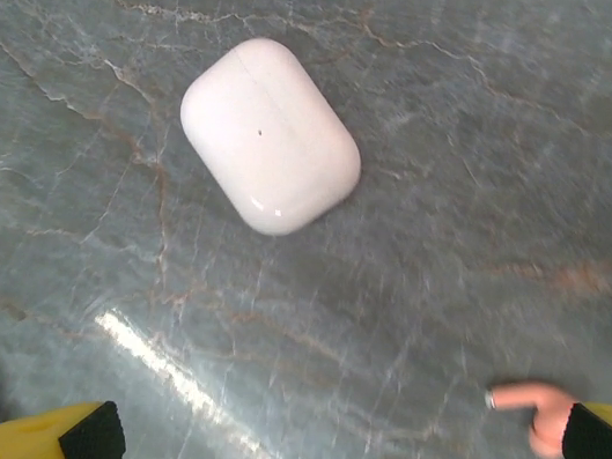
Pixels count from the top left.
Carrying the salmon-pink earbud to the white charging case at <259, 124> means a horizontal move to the left in the frame.
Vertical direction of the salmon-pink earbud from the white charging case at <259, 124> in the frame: down
